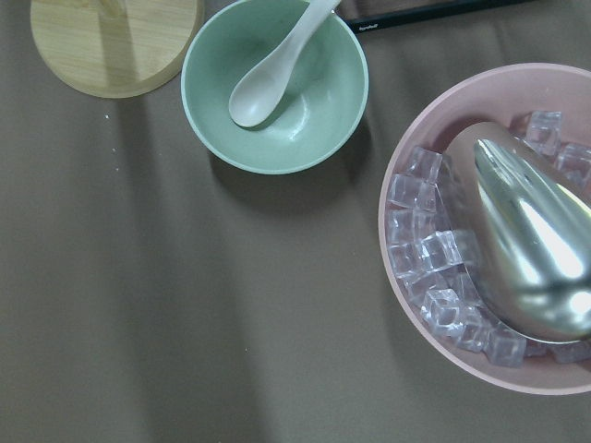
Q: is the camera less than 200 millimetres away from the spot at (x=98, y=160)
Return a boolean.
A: False
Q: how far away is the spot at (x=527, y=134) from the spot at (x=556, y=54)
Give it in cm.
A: ~11.5 centimetres
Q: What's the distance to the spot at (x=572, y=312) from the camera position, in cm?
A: ~24.9 centimetres
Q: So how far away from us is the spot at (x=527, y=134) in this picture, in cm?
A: ~30.6 centimetres
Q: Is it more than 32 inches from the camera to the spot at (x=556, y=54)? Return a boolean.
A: False
